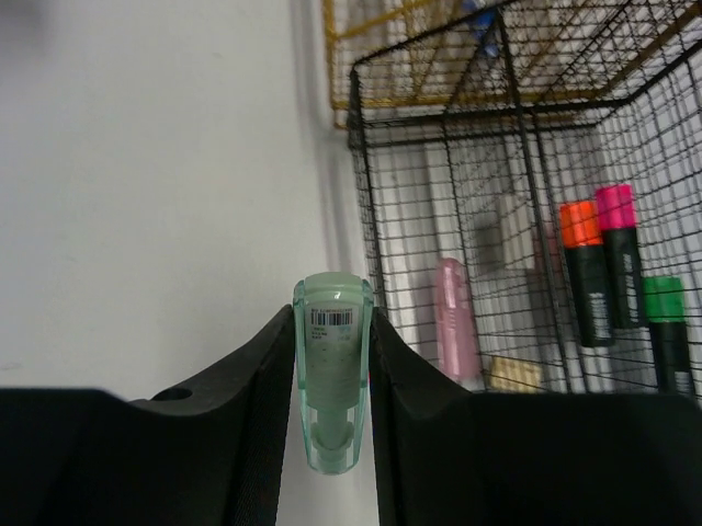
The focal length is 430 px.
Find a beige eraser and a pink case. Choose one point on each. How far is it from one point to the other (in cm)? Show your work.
Beige eraser: at (512, 375), depth ≈ 29.6 cm
Pink case: at (459, 361), depth ≈ 29.5 cm
Difference across the image ≈ 3.9 cm
Depth difference = 29.6 - 29.5 = 0.1 cm
Distance = √(difference across the image² + depth difference²) = √(3.9² + 0.1²) = 3.9 cm
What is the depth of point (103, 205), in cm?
34.9
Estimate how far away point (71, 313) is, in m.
0.335
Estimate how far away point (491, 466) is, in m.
0.030
